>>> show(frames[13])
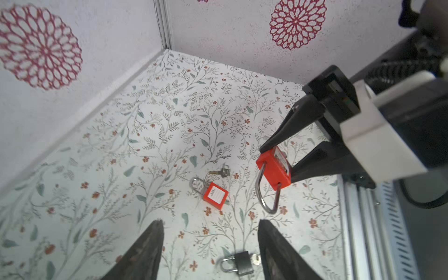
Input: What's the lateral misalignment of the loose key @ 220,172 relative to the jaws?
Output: right by 2.6 centimetres
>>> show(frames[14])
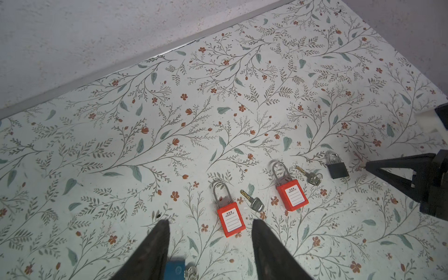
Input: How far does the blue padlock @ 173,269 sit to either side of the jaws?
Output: left by 5.9 centimetres
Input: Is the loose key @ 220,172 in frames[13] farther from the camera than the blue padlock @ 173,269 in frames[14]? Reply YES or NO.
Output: YES
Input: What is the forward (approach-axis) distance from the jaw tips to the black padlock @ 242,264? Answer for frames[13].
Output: 9.6 centimetres
